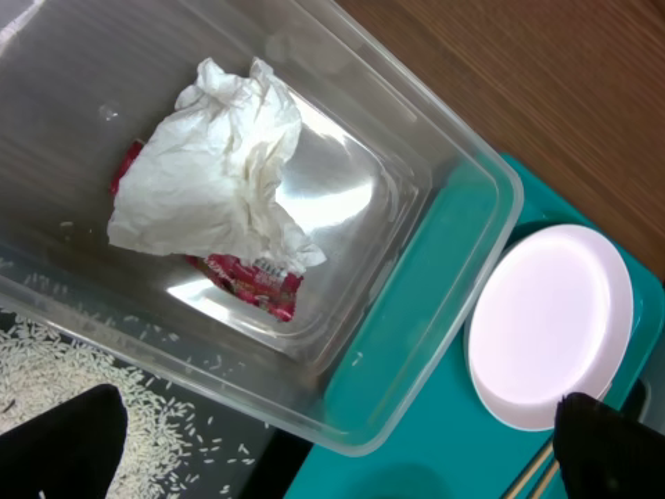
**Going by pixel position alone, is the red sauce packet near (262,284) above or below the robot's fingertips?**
above

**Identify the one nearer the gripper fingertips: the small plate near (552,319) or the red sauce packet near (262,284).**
red sauce packet

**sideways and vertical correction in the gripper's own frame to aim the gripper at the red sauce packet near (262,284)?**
left: 5.0 cm, then down: 6.8 cm

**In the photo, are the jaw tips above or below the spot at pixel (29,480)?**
above

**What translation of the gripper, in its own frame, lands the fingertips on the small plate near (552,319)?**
right: 19.3 cm, then down: 16.8 cm, then forward: 27.5 cm

